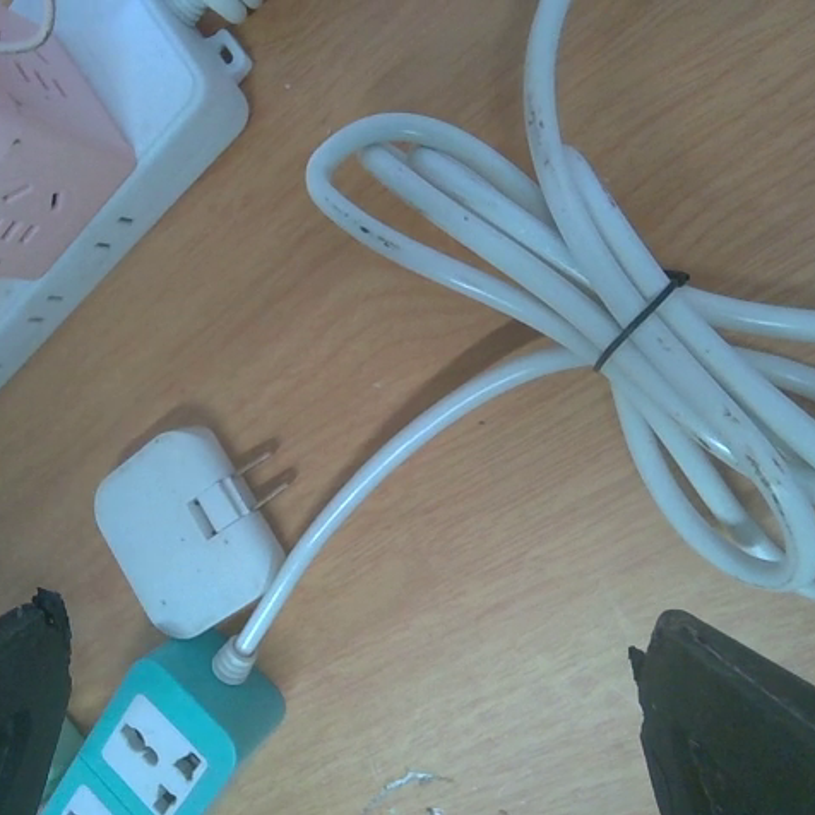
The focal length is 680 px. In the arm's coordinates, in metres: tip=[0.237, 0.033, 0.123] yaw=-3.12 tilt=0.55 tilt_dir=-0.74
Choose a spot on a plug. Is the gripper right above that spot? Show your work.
Plug: pixel (196, 548)
Going straight down, the gripper lands at: (512, 491)
Error right in the image ≈ -0.104 m
Error up in the image ≈ -0.026 m
Image right, in the arm's axes = (cos(yaw), sin(yaw)) = (cos(-3.12), sin(-3.12)) = (-1.000, -0.022)
Image up, in the arm's axes = (-sin(yaw), cos(yaw)) = (0.022, -1.000)
Move = error right · image right + error up · image up = -0.104 · (-1.000, -0.022) + (-0.026) · (0.022, -1.000) = (0.103, 0.028) m
Target = tip + move = (0.237, 0.033) + (0.103, 0.028) = (0.340, 0.061) m
Length of the move = √(0.103² + 0.028²) = 0.107 m
Lined up (within 0.02 m)? 0.107 ≥ 0.02, so no
